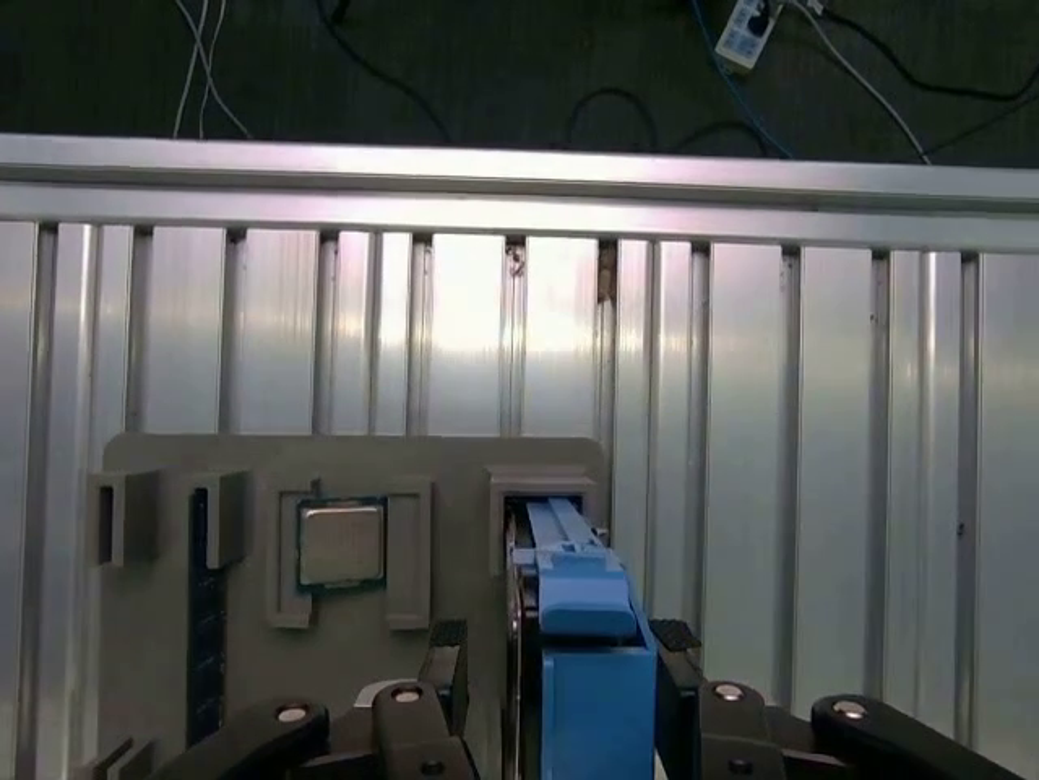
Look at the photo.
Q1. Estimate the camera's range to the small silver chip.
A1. approx. 25.5 centimeters

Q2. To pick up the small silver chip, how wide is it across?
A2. approx. 3.3 centimeters

